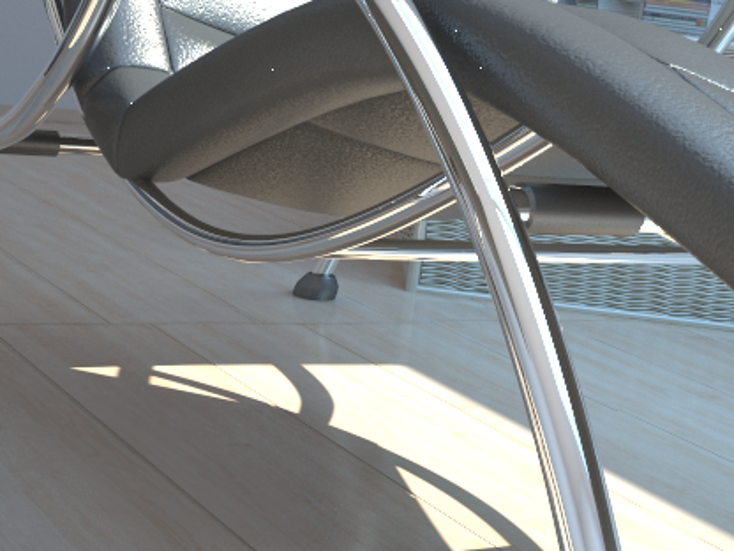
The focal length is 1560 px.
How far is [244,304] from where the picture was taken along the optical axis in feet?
8.26

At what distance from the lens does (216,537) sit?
59.3 inches

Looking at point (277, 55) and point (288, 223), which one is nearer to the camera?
point (277, 55)

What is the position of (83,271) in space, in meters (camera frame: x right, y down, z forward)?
(-0.47, -0.01, 2.61)

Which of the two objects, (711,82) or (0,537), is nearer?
(711,82)

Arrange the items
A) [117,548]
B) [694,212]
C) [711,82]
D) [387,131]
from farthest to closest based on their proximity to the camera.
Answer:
1. [117,548]
2. [387,131]
3. [711,82]
4. [694,212]

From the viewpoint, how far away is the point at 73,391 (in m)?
1.92

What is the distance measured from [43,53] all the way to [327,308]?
224 cm

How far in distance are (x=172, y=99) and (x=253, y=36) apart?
163 mm

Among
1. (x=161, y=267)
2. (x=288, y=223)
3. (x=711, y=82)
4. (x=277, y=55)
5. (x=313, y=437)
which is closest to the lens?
(x=711, y=82)

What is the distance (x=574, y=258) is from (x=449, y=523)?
35cm

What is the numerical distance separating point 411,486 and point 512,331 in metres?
0.86

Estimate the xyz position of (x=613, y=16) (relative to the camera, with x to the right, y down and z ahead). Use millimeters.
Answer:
(170, -178, 1074)

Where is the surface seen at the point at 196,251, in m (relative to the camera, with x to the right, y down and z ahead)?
(-0.32, -0.04, 2.91)

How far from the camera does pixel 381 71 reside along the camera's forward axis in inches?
43.8

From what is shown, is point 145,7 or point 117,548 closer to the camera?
point 117,548

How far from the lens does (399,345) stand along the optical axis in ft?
7.82

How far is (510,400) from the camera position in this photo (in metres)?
2.15

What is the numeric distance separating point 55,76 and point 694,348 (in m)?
1.42

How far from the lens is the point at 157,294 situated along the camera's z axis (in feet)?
8.24

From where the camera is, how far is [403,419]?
1.99 m

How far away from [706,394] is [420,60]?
1453 mm

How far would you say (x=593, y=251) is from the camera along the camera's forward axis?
4.75 feet
